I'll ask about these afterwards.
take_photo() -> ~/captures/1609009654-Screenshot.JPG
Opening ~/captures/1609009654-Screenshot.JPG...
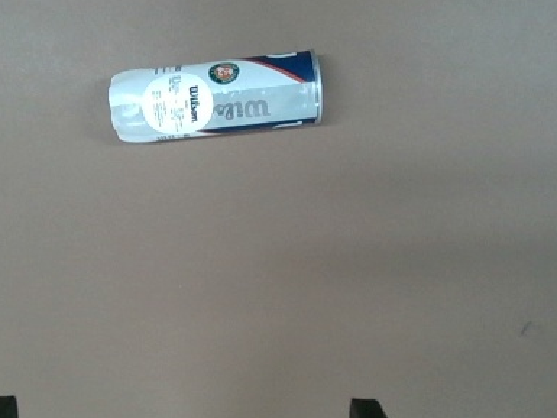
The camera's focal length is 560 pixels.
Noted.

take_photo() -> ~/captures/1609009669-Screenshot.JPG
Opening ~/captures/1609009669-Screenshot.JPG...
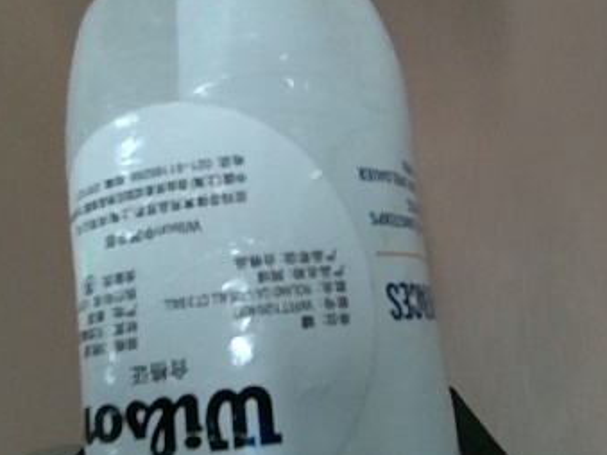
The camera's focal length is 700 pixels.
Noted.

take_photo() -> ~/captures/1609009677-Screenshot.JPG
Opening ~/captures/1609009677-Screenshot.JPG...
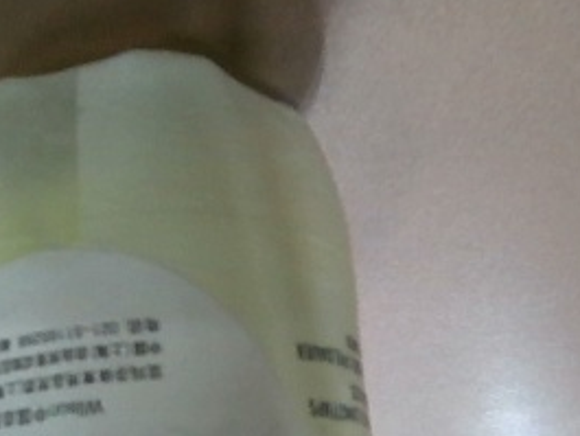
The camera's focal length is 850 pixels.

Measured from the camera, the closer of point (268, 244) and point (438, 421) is point (268, 244).
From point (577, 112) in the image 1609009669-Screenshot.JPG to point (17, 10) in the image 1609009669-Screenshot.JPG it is 0.191 m.
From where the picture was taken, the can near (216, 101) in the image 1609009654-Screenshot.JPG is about 0.552 m away.
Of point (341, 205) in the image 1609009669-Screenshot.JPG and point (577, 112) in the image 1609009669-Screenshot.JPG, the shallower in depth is point (341, 205) in the image 1609009669-Screenshot.JPG.
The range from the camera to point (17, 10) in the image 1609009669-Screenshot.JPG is 0.238 m.
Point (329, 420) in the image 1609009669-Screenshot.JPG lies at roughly 0.106 m from the camera.
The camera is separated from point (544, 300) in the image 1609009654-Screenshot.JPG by 0.699 m.
